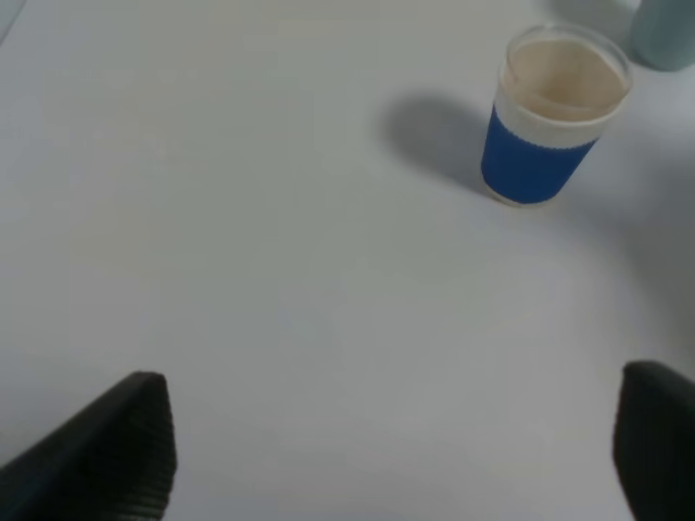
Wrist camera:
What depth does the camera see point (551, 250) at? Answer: 0.410 meters
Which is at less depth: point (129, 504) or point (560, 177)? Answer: point (129, 504)
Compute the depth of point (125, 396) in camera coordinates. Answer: 0.106 meters
